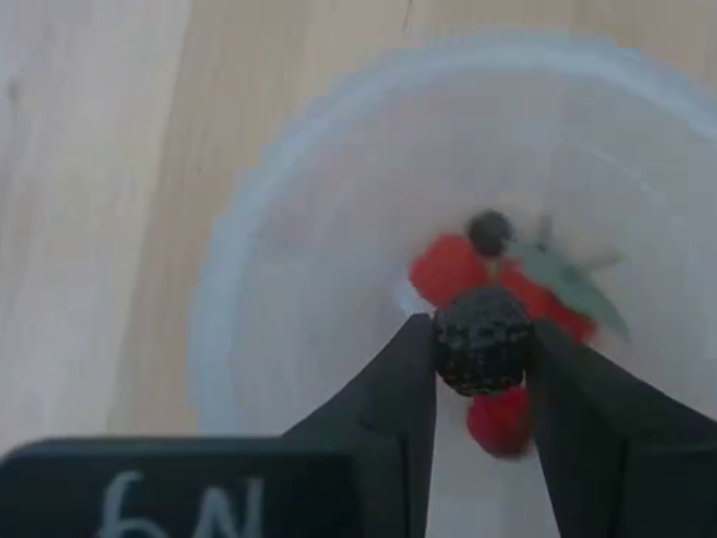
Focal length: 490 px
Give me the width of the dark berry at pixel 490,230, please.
0.015m

